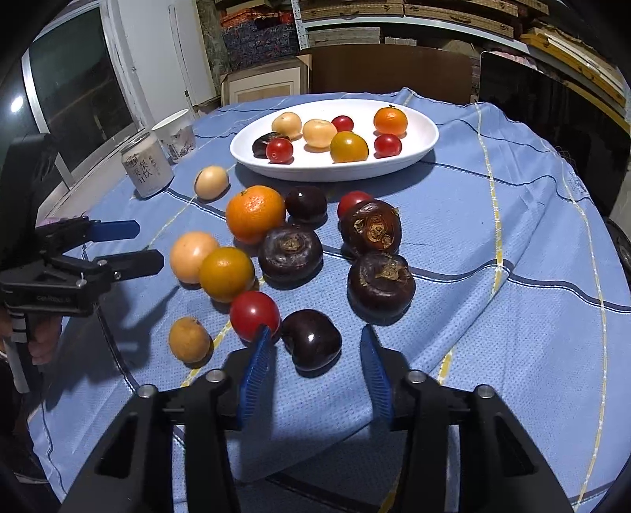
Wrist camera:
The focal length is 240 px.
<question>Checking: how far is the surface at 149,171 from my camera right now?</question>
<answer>Close to 26.4 centimeters.</answer>
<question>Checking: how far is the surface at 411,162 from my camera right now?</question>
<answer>Around 20.3 centimeters.</answer>
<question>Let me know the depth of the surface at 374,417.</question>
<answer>10.1 centimeters from the camera.</answer>
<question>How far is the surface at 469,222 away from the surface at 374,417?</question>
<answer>It's about 17.1 centimeters.</answer>
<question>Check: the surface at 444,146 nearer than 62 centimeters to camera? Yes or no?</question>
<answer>Yes</answer>
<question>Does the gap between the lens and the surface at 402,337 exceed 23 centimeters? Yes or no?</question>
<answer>No</answer>
